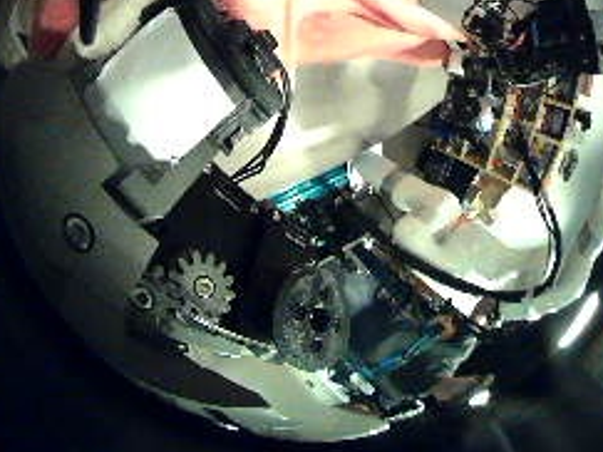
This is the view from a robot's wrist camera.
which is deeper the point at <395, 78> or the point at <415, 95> the point at <415, 95>
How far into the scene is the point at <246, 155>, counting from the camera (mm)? approximately 310 mm
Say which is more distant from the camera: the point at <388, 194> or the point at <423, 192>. the point at <388, 194>
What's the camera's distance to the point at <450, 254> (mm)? approximately 374 mm
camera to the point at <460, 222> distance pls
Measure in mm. approximately 378 mm
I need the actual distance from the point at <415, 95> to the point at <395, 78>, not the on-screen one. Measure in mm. approximately 111 mm
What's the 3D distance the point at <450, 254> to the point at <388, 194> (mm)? approximately 216 mm
